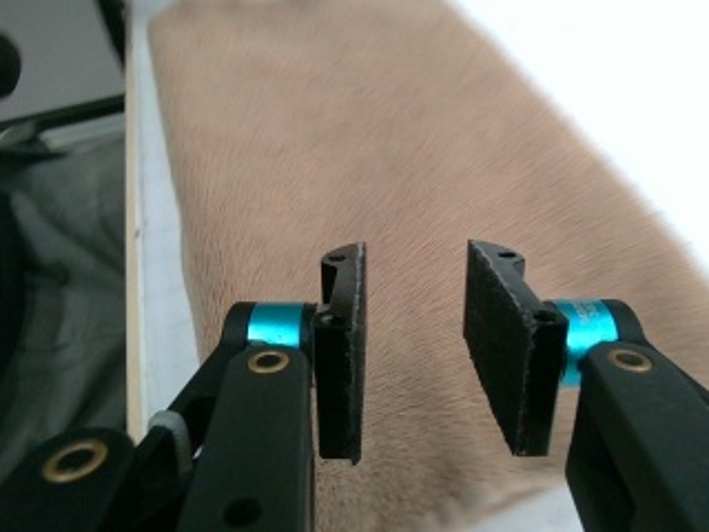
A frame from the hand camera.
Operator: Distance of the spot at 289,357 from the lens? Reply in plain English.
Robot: Looking through the camera, the spot at 289,357 is about 7.1cm away.
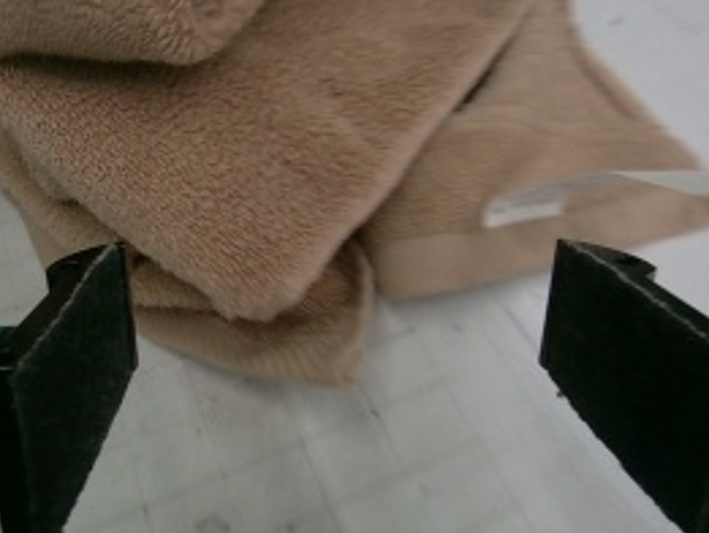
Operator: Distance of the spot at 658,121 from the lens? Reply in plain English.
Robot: Looking through the camera, the spot at 658,121 is about 24.8cm away.
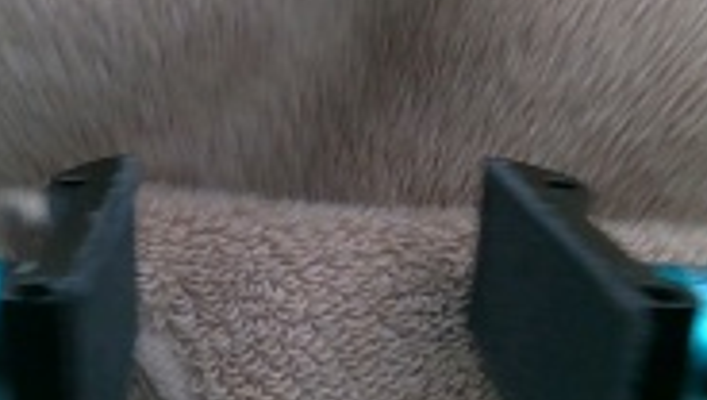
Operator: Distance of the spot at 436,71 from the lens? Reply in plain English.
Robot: Looking through the camera, the spot at 436,71 is about 17.4cm away.
